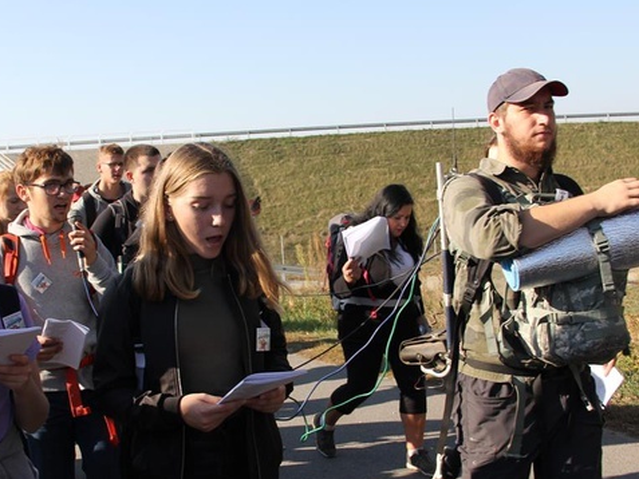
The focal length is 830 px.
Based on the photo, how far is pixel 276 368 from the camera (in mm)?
2981

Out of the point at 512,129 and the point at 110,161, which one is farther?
the point at 110,161

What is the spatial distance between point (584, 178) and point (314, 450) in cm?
4190

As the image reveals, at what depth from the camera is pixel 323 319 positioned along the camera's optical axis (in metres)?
12.8

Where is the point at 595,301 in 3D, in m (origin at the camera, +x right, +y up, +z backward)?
(1.00, -0.23, -3.08)

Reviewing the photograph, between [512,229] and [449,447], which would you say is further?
[449,447]

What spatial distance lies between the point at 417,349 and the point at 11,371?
1.92 m

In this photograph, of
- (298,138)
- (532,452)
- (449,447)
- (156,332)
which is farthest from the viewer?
(298,138)

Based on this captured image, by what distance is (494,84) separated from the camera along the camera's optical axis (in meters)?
3.53

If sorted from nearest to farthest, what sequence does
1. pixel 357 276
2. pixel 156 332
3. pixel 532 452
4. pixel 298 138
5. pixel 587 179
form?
pixel 156 332 → pixel 532 452 → pixel 357 276 → pixel 587 179 → pixel 298 138

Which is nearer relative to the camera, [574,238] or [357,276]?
[574,238]

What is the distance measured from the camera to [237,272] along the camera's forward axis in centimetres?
290

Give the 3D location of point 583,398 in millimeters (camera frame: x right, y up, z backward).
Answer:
(1025, -619, -3293)

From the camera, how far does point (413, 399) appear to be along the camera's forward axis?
5.69 meters

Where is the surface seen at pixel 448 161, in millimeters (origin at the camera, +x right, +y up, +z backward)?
(7016, 4275, -46461)

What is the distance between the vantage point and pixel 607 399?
3.94 m

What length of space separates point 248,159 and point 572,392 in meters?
51.3

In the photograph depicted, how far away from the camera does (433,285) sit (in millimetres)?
15347

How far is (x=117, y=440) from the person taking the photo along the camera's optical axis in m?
3.57

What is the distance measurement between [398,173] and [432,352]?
46.8 meters

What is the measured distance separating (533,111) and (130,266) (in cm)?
172

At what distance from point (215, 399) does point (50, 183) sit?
218 centimetres

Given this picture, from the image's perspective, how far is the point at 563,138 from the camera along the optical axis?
173 ft
